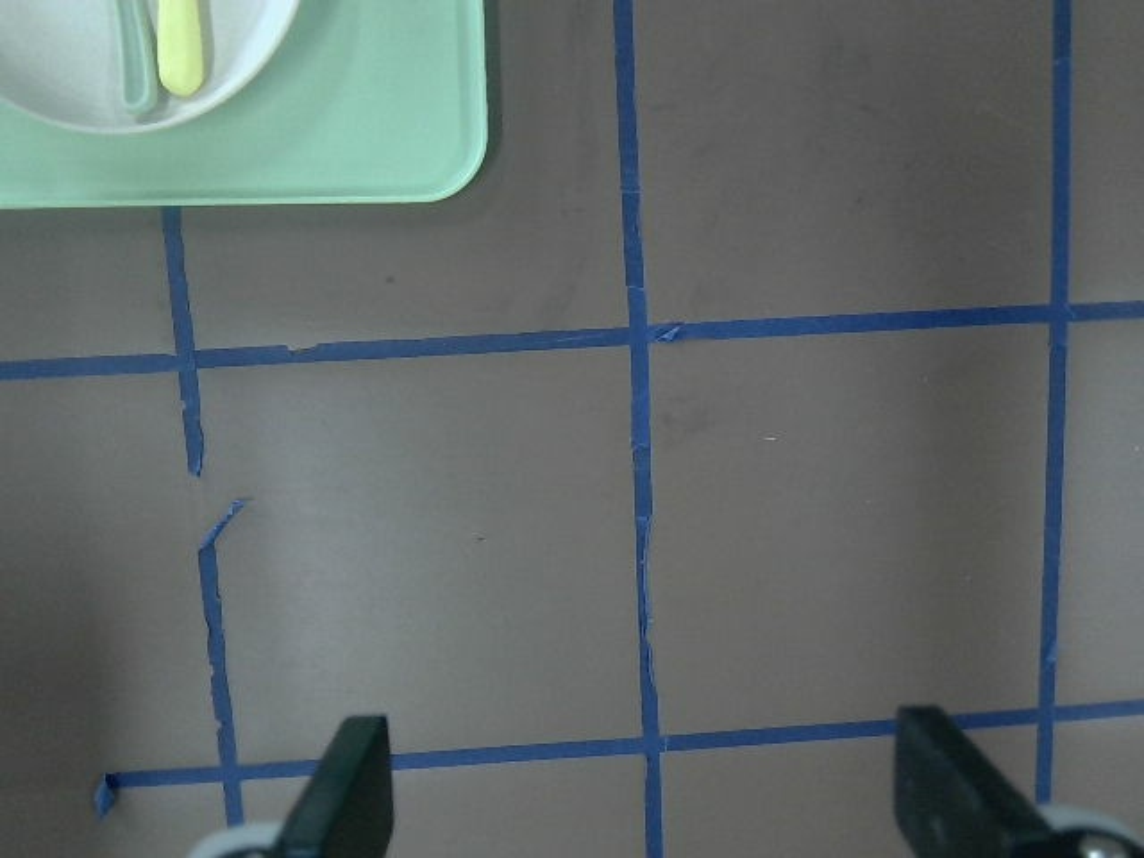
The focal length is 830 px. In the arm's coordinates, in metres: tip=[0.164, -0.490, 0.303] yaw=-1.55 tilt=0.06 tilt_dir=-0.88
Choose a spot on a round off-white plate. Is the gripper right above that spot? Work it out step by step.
Round off-white plate: pixel (61, 75)
Going straight down, the gripper lands at: (575, 499)
Gap right in the picture ≈ -0.256 m
Gap up in the picture ≈ 0.229 m
Picture right, in the arm's axes = (cos(yaw), sin(yaw)) = (cos(-1.55), sin(-1.55)) = (0.021, -1.000)
Picture up, in the arm's axes = (-sin(yaw), cos(yaw)) = (1.000, 0.021)
Move = gap right × picture right + gap up × picture up = -0.256 × (0.021, -1.000) + 0.229 × (1.000, 0.021) = (0.224, 0.261) m
Goal = tip + move = (0.164, -0.490) + (0.224, 0.261) = (0.388, -0.229) m
Distance to move = √(0.224² + 0.261²) = 0.344 m
Lined up (within 0.02 m)? 0.344 ≥ 0.02, so no
